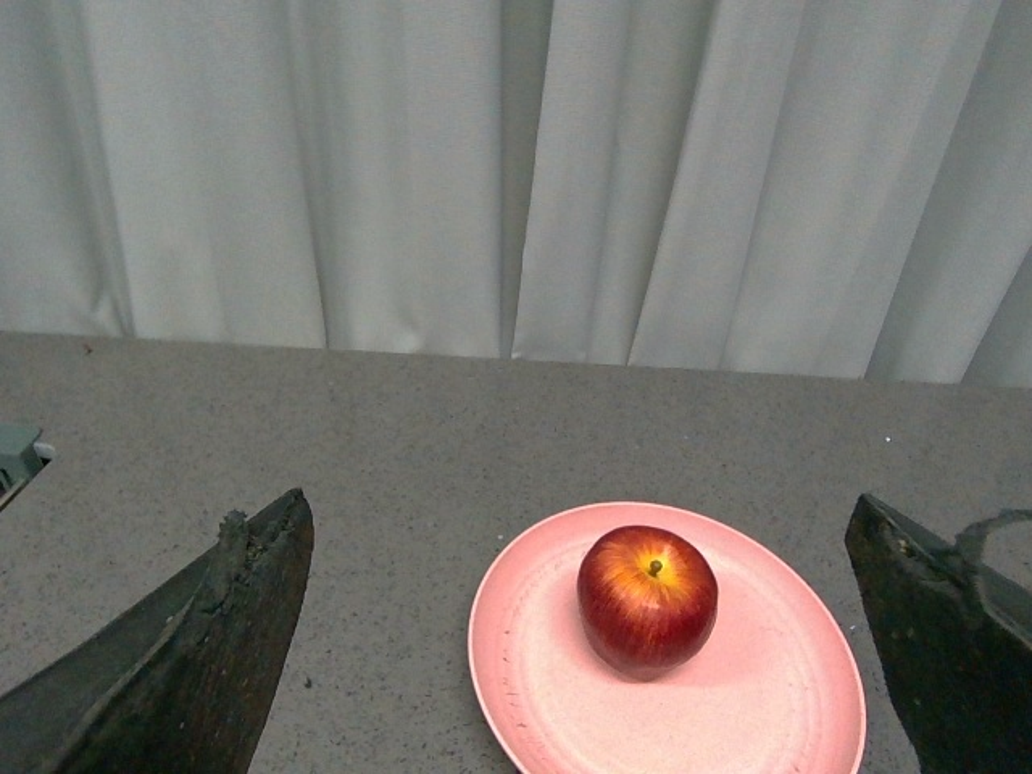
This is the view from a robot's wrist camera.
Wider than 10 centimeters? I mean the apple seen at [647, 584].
No.
